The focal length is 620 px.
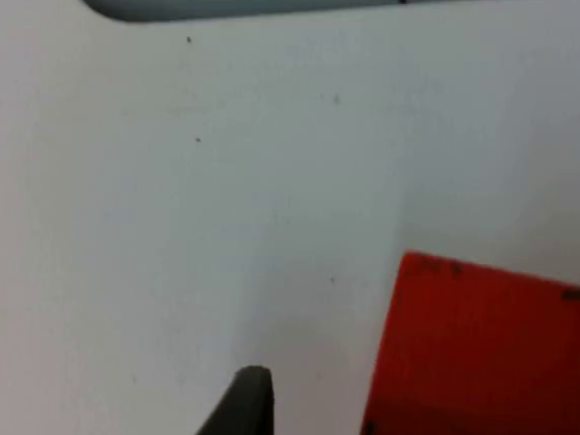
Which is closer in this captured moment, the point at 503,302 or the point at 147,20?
the point at 503,302

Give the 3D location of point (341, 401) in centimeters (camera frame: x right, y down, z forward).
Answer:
(1.2, 4.3, 14.1)

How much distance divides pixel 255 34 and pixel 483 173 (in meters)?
0.08

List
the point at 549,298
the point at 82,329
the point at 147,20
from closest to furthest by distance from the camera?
the point at 549,298 → the point at 82,329 → the point at 147,20

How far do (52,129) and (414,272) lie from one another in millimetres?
142

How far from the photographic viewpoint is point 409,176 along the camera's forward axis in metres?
0.15

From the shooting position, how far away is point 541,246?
0.458ft

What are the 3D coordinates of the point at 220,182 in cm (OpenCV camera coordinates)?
(-1.9, -1.0, 17.2)

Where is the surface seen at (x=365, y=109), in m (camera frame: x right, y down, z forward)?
(0.020, -0.029, 0.165)

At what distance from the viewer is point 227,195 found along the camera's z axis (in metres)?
0.17

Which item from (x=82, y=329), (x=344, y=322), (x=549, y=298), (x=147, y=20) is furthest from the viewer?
(x=147, y=20)

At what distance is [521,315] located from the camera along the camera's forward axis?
3.53 inches

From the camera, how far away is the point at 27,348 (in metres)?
0.17

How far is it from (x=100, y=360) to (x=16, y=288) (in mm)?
37

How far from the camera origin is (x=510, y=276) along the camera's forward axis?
0.301 ft

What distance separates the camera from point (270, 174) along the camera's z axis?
0.17 meters

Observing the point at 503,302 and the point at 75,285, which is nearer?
the point at 503,302

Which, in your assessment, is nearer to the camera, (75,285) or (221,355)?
(221,355)

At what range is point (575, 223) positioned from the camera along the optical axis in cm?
13.9

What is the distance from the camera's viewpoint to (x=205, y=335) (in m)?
0.16

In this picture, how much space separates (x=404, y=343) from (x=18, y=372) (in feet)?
0.40
